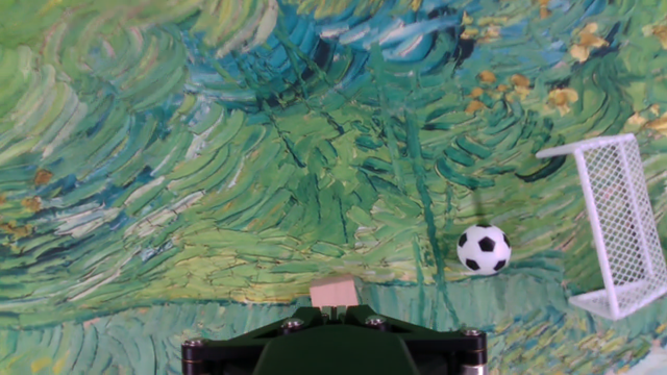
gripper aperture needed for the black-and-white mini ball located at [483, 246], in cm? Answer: approx. 3.5 cm
